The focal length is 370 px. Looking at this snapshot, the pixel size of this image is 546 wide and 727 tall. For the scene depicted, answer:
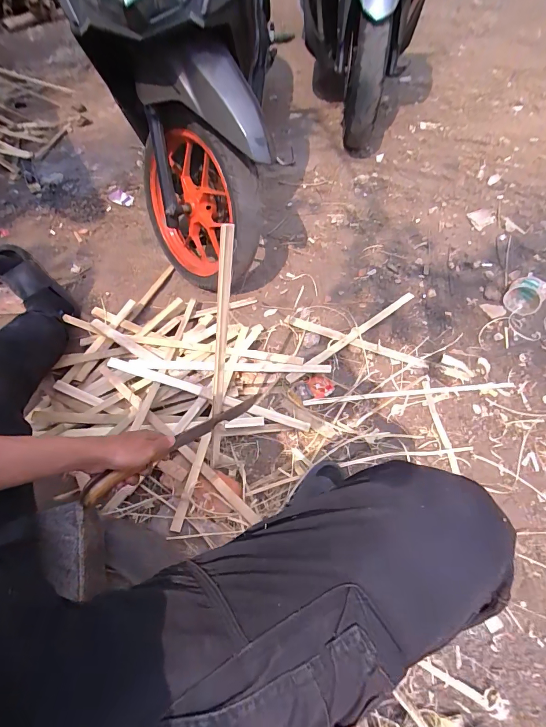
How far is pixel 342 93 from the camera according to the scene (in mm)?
2286

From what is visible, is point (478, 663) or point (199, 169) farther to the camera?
point (199, 169)

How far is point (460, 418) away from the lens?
900mm

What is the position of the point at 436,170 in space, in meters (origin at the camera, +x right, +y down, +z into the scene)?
(0.763, -0.903, 1.716)

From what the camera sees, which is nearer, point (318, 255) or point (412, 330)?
point (412, 330)

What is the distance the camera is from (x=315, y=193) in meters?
1.539

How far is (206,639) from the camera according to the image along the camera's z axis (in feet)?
0.803

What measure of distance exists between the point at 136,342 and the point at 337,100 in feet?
7.694

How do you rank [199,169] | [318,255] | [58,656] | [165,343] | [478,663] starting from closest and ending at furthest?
[58,656] < [478,663] < [165,343] < [199,169] < [318,255]

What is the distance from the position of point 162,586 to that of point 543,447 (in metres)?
0.893

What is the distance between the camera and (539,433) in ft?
2.827

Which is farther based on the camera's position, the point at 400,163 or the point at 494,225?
the point at 400,163

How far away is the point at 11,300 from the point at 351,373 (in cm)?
108.6

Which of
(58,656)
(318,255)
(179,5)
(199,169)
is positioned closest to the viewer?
(58,656)

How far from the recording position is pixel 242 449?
2.910ft

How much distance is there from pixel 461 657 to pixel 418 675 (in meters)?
0.083

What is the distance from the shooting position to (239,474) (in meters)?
0.834

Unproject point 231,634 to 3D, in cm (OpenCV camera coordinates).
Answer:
(-2.7, 17.8, 24.1)

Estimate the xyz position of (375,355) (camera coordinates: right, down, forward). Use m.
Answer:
(0.280, -0.021, 1.003)

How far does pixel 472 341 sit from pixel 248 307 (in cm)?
66.2

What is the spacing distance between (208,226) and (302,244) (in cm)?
41.1

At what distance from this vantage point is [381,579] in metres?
0.234

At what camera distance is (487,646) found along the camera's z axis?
636mm
